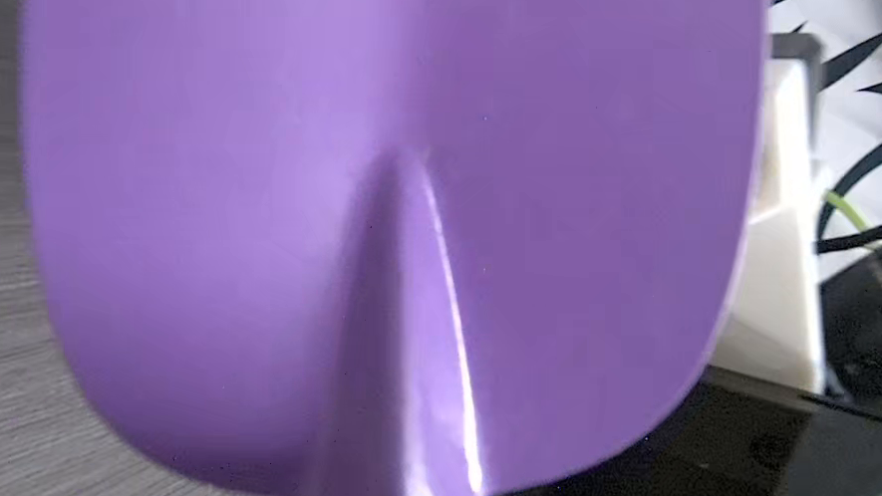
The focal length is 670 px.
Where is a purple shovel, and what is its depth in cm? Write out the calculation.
Pixel: (396, 42)
Opposite edges: (26, 160), (753, 160)
Span in the image = 753 − 26 = 727 px
Real span ≈ 6.2 cm
Distance = focal length × real span / span in the image = 670 × 6.2 / 727 = 5.7 cm
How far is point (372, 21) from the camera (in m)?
0.055
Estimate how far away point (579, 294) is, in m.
0.062
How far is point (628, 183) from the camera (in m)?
0.058
